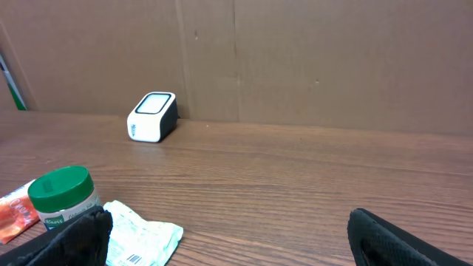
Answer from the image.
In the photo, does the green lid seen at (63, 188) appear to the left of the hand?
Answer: yes
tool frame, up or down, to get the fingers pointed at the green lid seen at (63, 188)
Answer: down
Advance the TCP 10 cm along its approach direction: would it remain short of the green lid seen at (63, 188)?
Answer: yes
